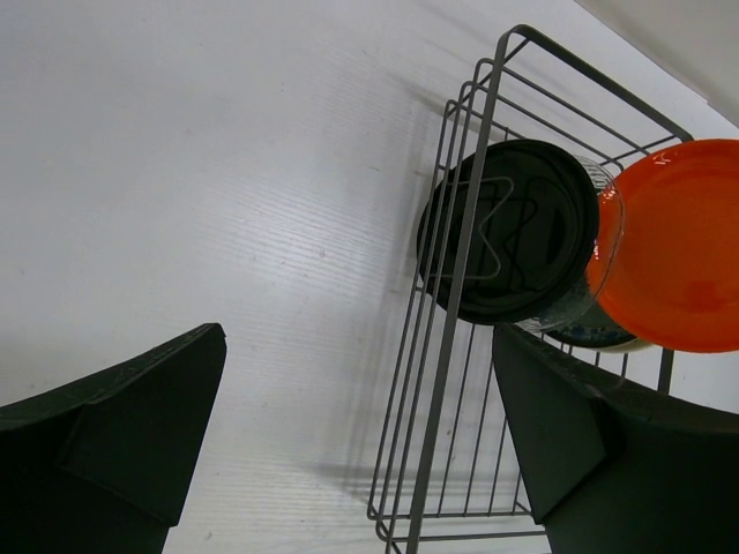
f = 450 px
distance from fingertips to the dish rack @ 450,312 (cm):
16.2
